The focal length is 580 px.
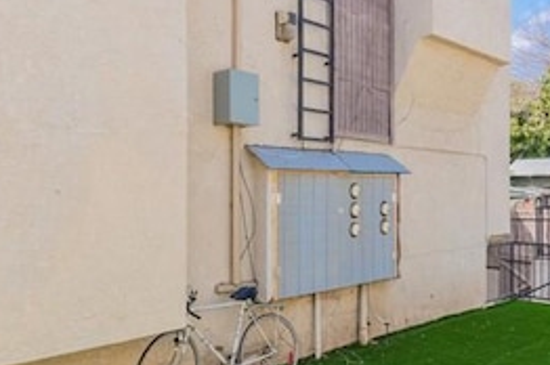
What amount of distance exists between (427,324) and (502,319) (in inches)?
45.6

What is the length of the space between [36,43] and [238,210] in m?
2.51

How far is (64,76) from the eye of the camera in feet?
13.3

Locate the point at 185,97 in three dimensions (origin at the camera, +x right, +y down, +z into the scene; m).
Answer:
(-0.72, -0.69, 4.77)

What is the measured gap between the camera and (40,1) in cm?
397

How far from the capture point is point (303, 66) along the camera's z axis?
21.2 ft

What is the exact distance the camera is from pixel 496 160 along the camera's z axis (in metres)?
9.71

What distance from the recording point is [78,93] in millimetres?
4128

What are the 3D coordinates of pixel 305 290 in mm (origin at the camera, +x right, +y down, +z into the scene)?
(325, 1116, 5963)

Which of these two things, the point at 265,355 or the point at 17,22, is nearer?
the point at 17,22

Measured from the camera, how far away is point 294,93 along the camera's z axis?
20.9ft

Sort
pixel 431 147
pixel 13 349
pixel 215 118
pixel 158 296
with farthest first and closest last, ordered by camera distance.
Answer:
pixel 431 147
pixel 215 118
pixel 158 296
pixel 13 349

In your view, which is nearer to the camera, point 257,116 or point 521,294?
point 257,116

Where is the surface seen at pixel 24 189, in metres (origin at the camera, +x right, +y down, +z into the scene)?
(-1.64, 0.05, 3.88)

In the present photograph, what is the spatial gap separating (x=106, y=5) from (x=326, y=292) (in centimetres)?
397

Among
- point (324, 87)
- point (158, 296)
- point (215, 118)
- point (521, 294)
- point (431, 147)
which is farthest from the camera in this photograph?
point (521, 294)

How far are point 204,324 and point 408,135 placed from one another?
3.99 m

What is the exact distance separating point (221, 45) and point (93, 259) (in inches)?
99.1

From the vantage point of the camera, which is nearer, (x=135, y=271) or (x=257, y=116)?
(x=135, y=271)

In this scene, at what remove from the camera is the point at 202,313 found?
5475mm

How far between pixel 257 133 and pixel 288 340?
2189mm

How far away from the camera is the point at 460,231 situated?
28.9 feet

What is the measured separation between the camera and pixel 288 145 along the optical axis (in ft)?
20.7
